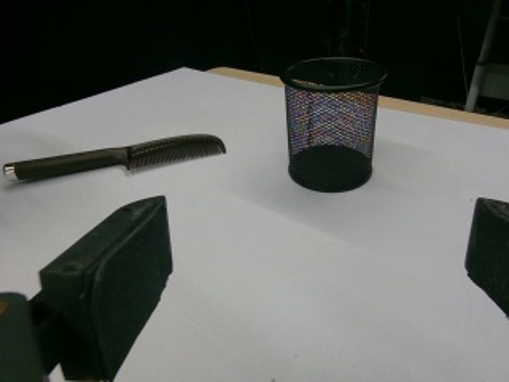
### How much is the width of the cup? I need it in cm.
7

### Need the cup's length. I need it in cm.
13

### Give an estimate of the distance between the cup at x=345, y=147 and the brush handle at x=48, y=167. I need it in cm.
30

